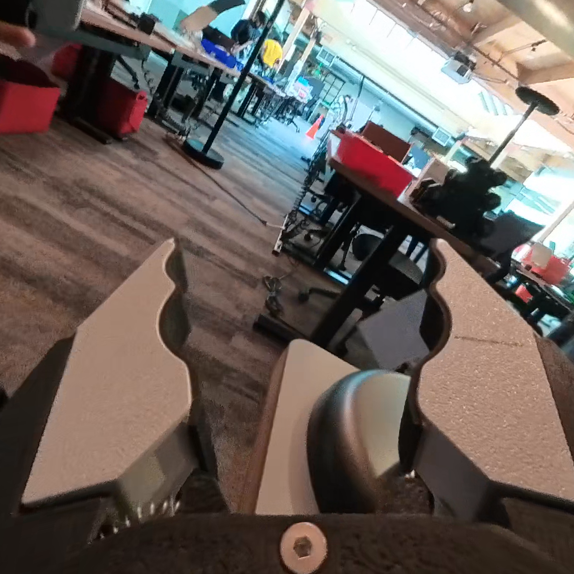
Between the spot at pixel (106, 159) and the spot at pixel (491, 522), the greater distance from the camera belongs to the spot at pixel (106, 159).
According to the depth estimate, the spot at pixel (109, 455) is 7 centimeters from the camera.
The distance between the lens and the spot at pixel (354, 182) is 137 centimeters.
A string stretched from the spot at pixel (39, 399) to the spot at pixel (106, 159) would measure 259 centimeters.
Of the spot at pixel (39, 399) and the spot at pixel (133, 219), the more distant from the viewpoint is the spot at pixel (133, 219).
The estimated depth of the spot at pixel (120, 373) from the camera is 8 centimeters.
